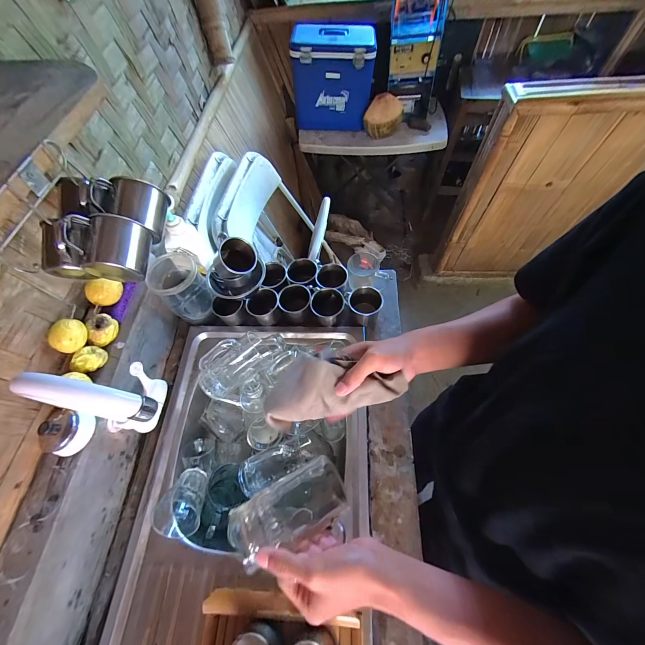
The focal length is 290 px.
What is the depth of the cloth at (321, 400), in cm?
36.9
